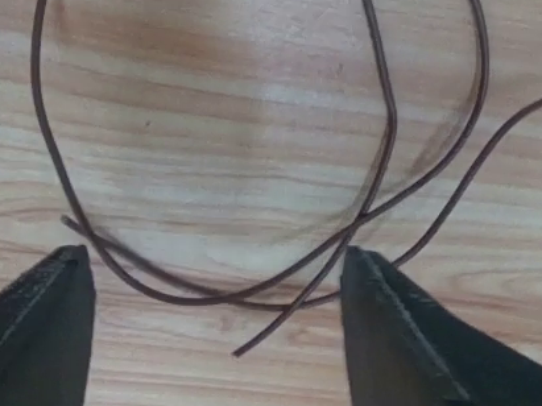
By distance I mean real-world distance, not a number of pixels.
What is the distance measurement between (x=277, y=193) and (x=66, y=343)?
0.09 meters

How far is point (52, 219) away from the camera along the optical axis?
0.653ft

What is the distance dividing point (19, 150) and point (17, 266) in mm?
30

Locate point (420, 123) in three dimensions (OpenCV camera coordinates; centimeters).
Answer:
(3.6, -2.0, 20.9)

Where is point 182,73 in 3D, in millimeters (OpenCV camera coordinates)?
(-20, -30, 191)

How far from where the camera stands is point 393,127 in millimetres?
207

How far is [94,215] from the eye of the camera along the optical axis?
201 millimetres

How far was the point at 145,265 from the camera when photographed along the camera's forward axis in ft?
0.69

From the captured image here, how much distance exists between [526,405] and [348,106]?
0.423 feet

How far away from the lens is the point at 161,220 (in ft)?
0.67

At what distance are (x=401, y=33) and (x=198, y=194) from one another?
0.06 meters

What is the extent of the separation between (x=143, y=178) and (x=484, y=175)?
86 millimetres

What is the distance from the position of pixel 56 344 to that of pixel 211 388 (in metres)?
0.12

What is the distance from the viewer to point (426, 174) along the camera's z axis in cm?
21.4

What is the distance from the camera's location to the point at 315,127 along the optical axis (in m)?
0.20

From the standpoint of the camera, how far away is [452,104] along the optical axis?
208 millimetres

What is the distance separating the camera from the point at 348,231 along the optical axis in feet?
0.71

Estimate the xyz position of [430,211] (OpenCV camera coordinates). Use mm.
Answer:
(40, 2, 219)
